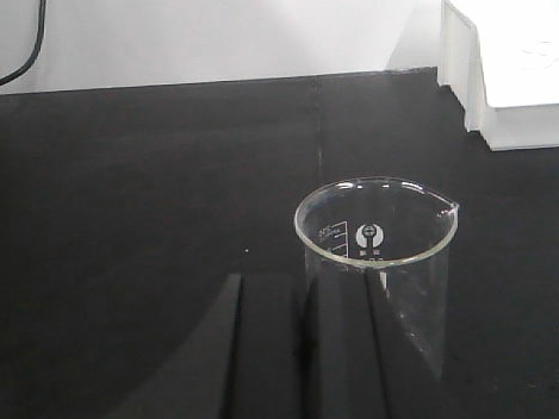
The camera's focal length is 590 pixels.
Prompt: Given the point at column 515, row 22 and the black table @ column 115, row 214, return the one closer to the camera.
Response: black table @ column 115, row 214

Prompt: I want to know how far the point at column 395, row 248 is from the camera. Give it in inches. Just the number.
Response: 12.3

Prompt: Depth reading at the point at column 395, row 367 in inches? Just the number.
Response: 3.3

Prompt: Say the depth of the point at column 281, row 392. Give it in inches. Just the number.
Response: 3.3

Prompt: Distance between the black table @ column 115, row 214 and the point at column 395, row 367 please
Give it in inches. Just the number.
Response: 17.6

